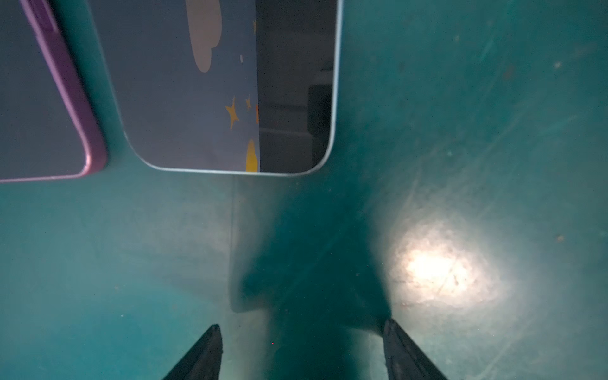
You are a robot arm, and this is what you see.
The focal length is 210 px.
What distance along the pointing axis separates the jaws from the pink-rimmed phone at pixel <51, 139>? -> 23 mm
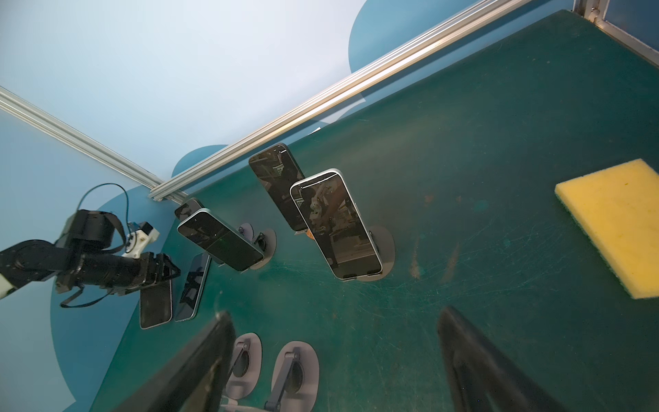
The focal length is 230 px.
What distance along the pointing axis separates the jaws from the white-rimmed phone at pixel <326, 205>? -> 179 mm
